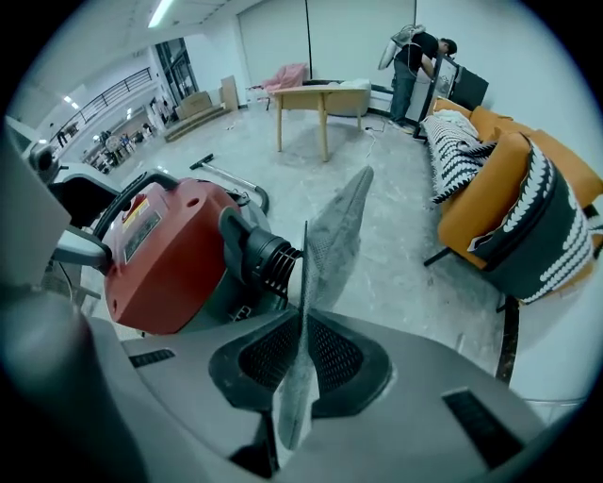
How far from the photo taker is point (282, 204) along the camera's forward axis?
712 millimetres

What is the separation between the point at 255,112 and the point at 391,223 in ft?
10.790

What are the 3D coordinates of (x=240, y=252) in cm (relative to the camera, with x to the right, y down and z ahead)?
(-5.4, 0.9, 12.0)

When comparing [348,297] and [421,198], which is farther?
[421,198]

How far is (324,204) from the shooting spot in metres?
0.691

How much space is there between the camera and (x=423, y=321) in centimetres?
38.3

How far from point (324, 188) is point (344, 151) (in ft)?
1.681

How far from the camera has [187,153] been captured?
1.445 meters

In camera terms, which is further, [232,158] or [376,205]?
[232,158]

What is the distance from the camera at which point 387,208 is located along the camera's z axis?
653mm

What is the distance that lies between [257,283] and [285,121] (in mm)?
2198

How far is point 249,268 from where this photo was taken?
0.398 feet

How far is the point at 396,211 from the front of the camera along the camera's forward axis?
641 mm

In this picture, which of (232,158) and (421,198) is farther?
(232,158)

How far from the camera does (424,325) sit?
0.374m

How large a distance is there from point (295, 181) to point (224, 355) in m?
0.861

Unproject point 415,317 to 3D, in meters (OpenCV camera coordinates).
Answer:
(0.407, 0.270, 0.395)
